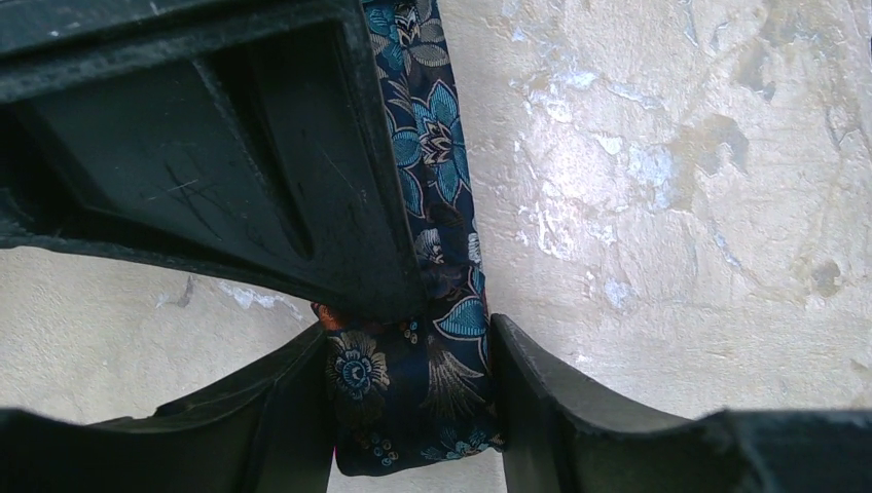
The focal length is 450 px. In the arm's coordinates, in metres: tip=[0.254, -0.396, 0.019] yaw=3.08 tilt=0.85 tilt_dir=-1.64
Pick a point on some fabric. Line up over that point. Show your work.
Fabric: at (409, 380)
Going straight down, the gripper lands at: (419, 321)
Offset right in the image ≈ -0.001 m
Offset up in the image ≈ -0.011 m
Image right, in the arm's axes = (cos(yaw), sin(yaw)) = (cos(3.08), sin(3.08)) = (-0.998, 0.062)
Image up, in the arm's axes = (-sin(yaw), cos(yaw)) = (-0.062, -0.998)
Move = offset right × image right + offset up × image up = -0.001 × (-0.998, 0.062) + (-0.011) × (-0.062, -0.998) = (0.002, 0.011) m
Goal = tip + move = (0.254, -0.396) + (0.002, 0.011) = (0.256, -0.385) m
Length of the move = √(0.002² + 0.011²) = 0.011 m
Lined up already (within 0.02 m)? 0.011 < 0.02, so yes
